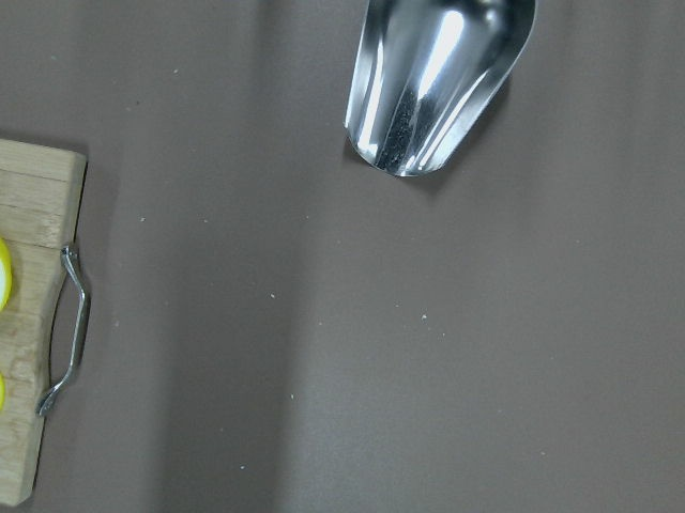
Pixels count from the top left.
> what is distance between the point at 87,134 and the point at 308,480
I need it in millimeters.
About 283mm.
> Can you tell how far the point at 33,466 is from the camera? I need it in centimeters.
Roughly 34.0cm from the viewpoint.
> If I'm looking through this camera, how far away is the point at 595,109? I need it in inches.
The depth is 13.0in.
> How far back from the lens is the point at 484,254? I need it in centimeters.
Around 33.4cm.
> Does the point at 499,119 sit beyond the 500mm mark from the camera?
nope
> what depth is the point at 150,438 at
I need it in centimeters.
It's roughly 34.2cm from the lens.
